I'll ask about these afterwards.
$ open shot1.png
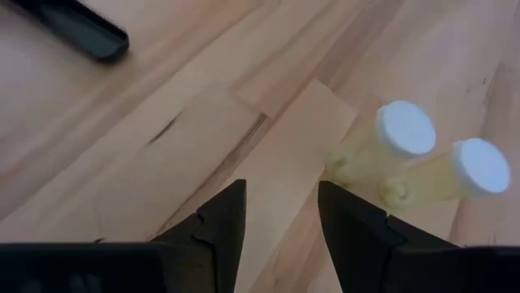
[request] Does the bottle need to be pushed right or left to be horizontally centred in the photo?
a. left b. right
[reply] a.
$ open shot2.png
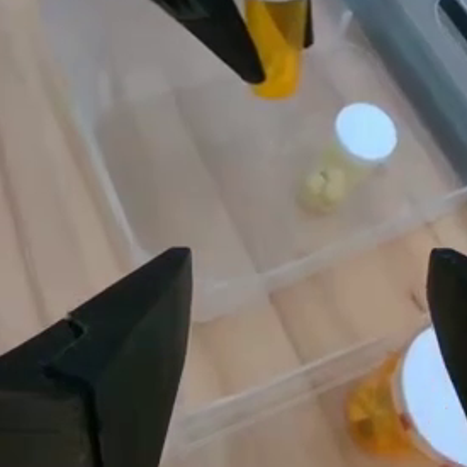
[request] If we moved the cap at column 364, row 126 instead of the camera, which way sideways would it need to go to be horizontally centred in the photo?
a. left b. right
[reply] a.
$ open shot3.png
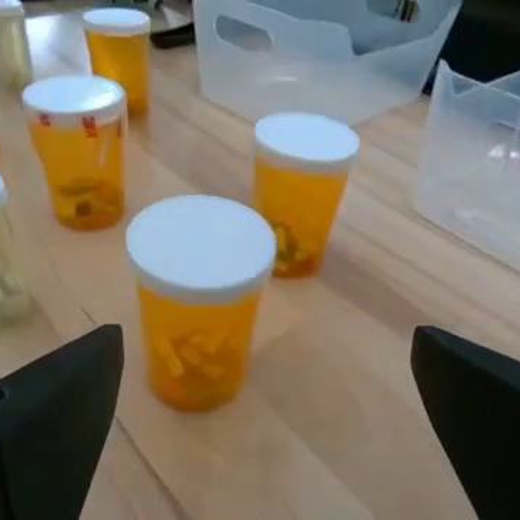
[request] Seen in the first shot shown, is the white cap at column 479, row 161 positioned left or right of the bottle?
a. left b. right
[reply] b.
